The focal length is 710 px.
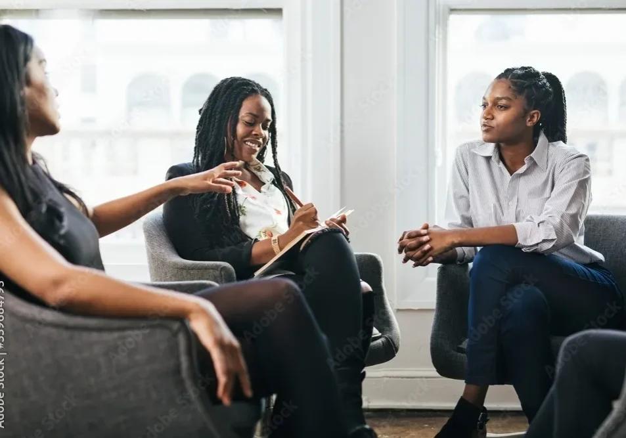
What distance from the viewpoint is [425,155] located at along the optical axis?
10.1 feet

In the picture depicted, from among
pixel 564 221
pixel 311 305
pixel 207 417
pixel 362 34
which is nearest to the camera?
pixel 207 417

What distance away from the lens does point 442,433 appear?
2.07 meters

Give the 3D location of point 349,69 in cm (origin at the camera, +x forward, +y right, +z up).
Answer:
(307, 16, 65)

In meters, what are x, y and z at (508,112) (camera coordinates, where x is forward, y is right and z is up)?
(2.50, 0.69, 0.38)

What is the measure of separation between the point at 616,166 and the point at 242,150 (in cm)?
176

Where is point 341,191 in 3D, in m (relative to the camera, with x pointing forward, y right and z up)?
(3.09, 0.13, 0.12)

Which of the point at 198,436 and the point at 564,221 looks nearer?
the point at 198,436

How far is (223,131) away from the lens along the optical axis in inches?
97.7

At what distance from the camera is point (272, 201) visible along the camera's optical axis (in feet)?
8.19

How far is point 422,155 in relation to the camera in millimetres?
3070

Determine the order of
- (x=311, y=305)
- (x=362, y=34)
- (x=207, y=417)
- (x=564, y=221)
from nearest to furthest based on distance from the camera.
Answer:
(x=207, y=417) → (x=311, y=305) → (x=564, y=221) → (x=362, y=34)

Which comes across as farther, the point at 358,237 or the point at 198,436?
the point at 358,237

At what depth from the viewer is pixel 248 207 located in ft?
7.92

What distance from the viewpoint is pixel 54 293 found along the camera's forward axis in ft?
3.85

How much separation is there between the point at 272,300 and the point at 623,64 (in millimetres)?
2463

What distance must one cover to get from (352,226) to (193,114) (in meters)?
0.90

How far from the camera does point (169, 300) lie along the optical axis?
1.18 metres

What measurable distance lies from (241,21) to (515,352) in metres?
1.96

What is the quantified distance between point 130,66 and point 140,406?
2.37 metres

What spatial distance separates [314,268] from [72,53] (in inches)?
74.0

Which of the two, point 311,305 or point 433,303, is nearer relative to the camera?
point 311,305

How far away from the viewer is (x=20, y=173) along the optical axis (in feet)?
4.34
